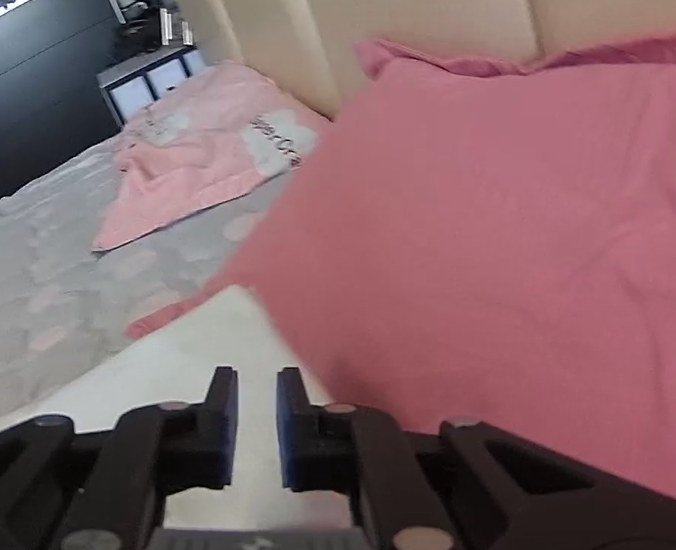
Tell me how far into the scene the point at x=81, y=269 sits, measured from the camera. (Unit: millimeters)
Estimated at 848 mm.

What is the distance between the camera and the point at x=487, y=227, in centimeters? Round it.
Around 31 cm.

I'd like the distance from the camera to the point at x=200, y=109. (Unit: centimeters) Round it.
That's 106 cm.

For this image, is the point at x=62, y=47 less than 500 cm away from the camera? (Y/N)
Y

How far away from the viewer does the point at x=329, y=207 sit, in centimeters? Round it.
The point at x=329, y=207 sits about 46 cm away.

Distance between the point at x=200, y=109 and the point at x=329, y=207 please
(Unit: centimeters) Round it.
Around 71 cm.

